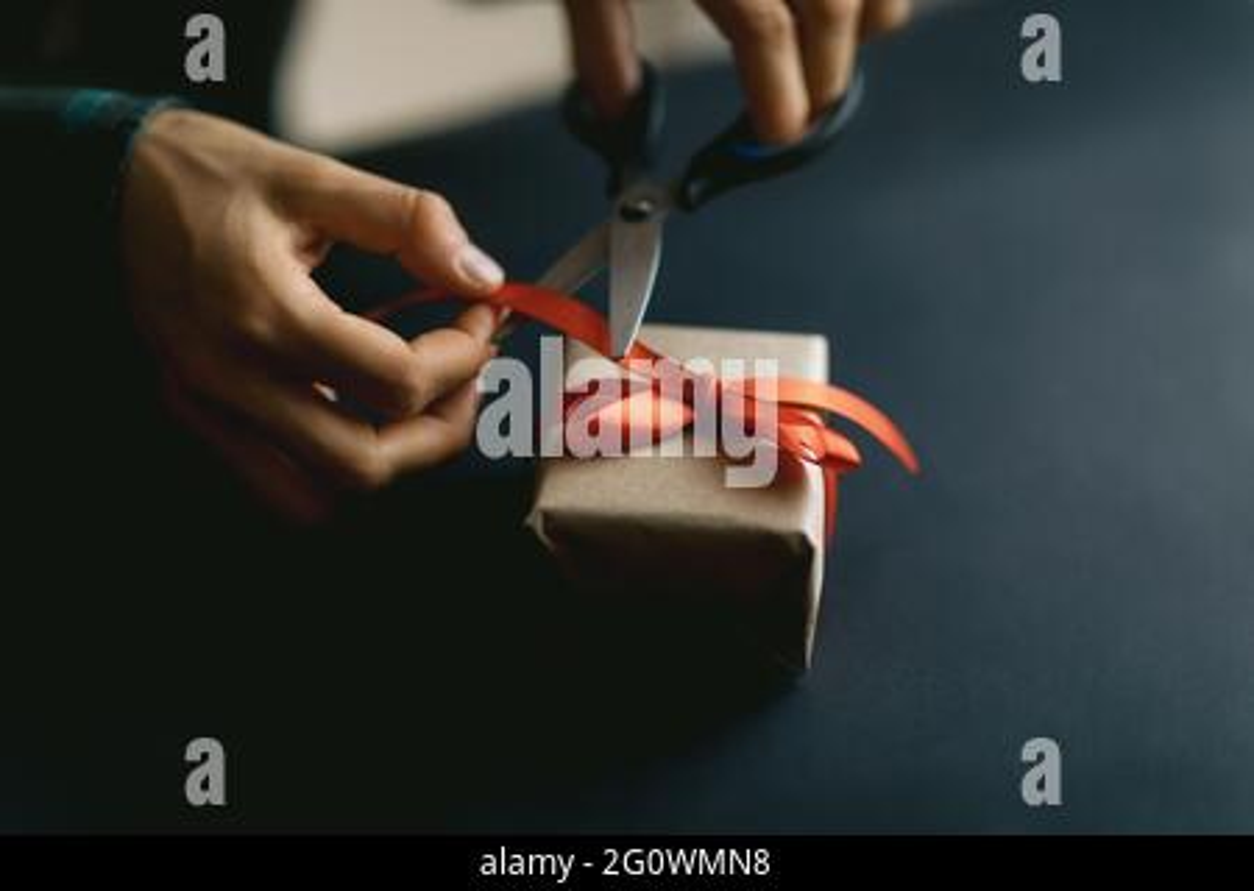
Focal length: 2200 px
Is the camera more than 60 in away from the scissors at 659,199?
No
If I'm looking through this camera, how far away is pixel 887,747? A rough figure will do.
About 58 cm
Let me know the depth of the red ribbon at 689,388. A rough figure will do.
About 57 cm
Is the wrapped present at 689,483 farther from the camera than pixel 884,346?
No
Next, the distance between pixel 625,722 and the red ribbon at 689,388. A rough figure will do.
About 9 cm
